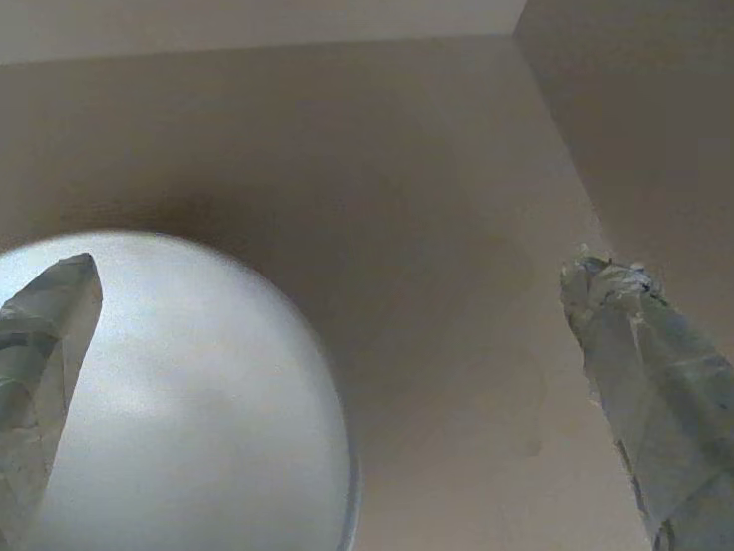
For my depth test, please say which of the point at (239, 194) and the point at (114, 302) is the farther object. the point at (239, 194)
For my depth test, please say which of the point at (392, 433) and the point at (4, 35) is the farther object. the point at (4, 35)
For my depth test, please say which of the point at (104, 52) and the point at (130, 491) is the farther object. the point at (104, 52)
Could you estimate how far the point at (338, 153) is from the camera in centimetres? 26.6 centimetres
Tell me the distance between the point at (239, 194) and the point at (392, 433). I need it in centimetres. 11.0 centimetres
